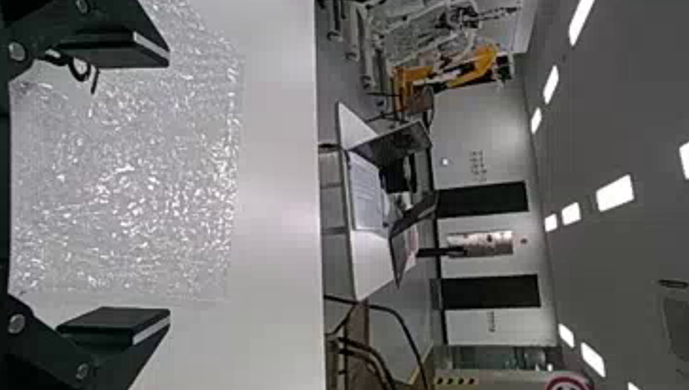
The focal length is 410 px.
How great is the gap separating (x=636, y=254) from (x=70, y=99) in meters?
4.79

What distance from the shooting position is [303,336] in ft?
1.85

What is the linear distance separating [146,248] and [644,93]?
440.1cm

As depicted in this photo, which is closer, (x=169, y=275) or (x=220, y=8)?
(x=169, y=275)

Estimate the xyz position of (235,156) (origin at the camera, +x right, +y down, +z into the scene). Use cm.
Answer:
(-10.6, -3.8, 40.3)

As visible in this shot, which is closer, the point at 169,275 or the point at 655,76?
the point at 169,275

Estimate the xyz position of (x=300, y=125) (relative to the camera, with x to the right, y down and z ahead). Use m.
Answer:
(-0.068, -0.106, 0.631)

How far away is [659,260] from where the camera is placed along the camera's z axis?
3.52m

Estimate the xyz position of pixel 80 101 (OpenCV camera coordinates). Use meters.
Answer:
(-0.170, -0.060, 0.265)

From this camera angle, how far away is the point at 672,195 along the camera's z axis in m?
3.26

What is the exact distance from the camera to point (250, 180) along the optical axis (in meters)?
0.47

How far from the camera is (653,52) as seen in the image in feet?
11.04

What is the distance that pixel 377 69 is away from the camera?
5.33 metres

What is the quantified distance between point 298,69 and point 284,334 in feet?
1.29

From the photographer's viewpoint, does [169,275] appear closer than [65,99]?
No

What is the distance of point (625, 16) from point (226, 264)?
15.495 feet

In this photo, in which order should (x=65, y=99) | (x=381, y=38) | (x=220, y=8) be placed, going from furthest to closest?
(x=381, y=38)
(x=220, y=8)
(x=65, y=99)

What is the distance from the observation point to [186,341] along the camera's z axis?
1.125 ft

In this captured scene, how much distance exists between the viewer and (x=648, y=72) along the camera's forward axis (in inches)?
136.86

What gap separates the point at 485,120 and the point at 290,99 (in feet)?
20.34

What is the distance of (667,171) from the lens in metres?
3.31

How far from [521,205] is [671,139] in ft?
10.69

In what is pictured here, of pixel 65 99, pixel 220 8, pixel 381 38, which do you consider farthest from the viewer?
pixel 381 38
